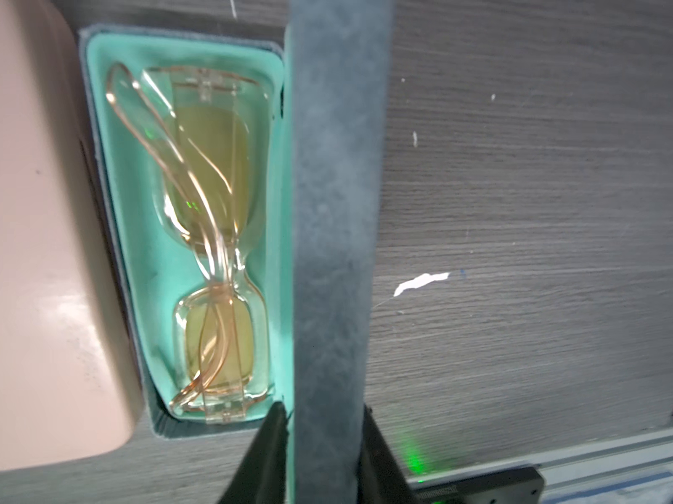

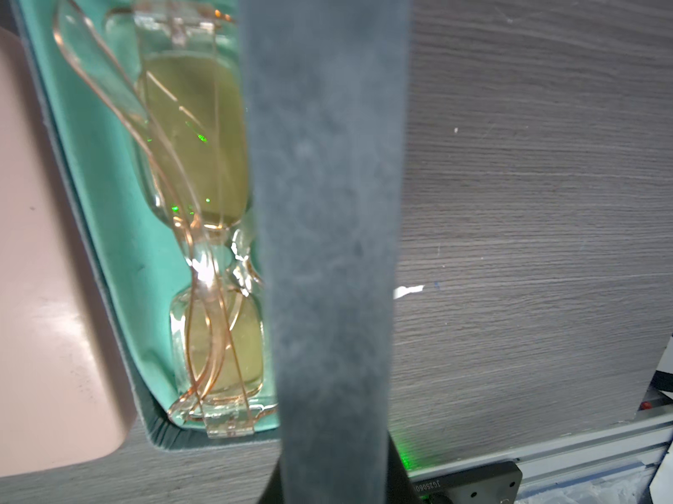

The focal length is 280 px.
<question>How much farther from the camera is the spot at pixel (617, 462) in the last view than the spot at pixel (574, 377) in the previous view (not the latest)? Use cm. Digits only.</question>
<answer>6.1</answer>
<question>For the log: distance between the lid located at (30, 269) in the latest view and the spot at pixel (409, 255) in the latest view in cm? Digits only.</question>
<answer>15.9</answer>
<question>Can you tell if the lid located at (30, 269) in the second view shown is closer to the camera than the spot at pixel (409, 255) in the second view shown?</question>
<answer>Yes</answer>
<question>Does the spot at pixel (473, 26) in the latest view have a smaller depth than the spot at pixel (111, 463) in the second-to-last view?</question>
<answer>Yes</answer>
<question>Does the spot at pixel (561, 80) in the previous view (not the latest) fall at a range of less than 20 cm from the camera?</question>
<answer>Yes</answer>
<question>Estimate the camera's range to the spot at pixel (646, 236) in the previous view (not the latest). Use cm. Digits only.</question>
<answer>18.0</answer>
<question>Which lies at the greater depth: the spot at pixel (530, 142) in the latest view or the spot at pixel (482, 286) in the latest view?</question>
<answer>spot at pixel (482, 286) in the latest view</answer>
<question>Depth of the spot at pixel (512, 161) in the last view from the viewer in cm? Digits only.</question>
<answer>15.4</answer>
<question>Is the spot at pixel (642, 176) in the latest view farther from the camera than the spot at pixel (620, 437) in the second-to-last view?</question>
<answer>No</answer>
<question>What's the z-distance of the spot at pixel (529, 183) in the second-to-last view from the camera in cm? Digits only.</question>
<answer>15.1</answer>
